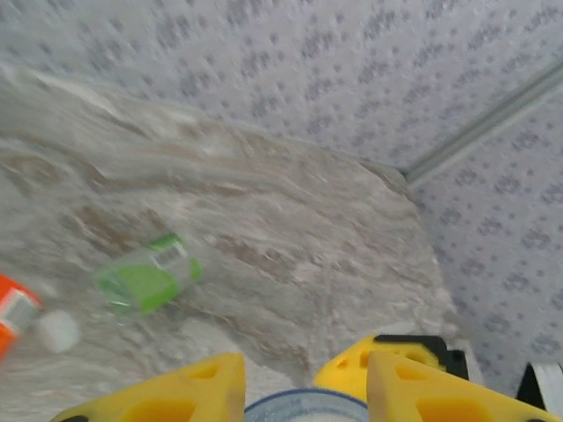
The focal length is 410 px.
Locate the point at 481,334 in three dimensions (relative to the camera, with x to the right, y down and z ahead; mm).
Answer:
(388, 239, 758)

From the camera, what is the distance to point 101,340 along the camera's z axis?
0.369 meters

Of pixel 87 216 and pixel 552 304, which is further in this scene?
pixel 552 304

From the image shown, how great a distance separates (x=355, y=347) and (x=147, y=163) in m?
0.366

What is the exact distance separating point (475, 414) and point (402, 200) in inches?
30.83

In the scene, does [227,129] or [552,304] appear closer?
[227,129]

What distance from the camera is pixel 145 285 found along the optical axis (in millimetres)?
357

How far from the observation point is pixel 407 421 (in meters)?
0.060

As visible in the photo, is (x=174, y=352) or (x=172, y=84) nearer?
(x=174, y=352)

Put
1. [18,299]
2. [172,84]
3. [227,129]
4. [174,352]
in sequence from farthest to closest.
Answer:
[227,129] → [172,84] → [174,352] → [18,299]

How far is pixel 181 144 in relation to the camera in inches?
21.37

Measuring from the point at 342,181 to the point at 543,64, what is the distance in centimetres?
40.6

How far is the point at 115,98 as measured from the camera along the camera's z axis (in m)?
0.515

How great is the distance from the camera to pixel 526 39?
62.6 cm

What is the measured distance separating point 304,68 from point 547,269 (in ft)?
1.761

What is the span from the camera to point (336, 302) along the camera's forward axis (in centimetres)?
56.7

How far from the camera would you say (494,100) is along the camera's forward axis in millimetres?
753

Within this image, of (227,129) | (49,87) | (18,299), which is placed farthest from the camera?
(227,129)

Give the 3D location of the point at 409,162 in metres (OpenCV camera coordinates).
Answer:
(0.283, -0.106, 0.892)

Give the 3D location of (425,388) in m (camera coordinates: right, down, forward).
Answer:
(0.026, 0.032, 0.070)

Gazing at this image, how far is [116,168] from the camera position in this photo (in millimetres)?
467

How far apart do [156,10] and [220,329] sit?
0.358 meters

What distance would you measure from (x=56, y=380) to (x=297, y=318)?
0.272 m
